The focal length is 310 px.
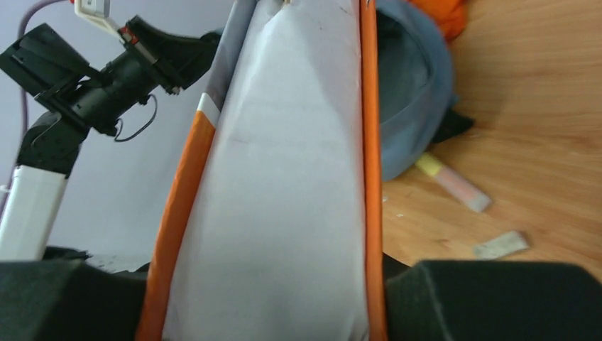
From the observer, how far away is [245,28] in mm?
103

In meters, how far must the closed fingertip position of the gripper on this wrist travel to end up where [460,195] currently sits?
0.32

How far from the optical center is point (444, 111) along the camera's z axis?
1.310 feet

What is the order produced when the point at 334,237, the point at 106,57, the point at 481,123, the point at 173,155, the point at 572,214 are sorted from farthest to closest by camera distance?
the point at 173,155, the point at 106,57, the point at 481,123, the point at 572,214, the point at 334,237

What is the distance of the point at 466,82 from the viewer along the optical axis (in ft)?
1.44

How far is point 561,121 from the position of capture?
0.34 meters

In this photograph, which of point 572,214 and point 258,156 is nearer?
point 258,156

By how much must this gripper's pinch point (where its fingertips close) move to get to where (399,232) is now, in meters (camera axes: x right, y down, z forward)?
(0.157, 0.075, 0.304)

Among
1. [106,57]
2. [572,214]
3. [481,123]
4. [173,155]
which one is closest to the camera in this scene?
[572,214]

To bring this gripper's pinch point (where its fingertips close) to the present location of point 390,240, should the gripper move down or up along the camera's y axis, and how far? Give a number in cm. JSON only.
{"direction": "down", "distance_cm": 8.9}

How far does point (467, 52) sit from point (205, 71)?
1.273ft

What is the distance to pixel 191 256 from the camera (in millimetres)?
65

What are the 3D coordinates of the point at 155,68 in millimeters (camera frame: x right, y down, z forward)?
(-182, -128, 387)

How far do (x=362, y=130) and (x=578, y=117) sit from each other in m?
0.38

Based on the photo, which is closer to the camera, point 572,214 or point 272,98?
point 272,98

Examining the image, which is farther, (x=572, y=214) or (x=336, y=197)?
(x=572, y=214)

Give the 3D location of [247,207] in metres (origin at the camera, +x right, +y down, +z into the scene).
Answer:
(-0.012, 0.009, 0.070)

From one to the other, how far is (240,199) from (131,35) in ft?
1.26

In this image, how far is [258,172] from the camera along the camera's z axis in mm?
74

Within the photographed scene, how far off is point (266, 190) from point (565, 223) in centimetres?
36.8

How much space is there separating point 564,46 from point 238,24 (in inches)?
16.91

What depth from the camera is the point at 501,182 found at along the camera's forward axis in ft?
1.20

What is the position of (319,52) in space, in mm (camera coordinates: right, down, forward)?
(7, -35, 93)

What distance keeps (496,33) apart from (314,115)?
474 millimetres

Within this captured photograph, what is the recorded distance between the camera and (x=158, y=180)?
2.685 feet

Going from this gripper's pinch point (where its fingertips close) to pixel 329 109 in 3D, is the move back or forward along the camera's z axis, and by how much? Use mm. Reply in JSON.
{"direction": "back", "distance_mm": 66}

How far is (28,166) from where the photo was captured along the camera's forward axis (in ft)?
1.25
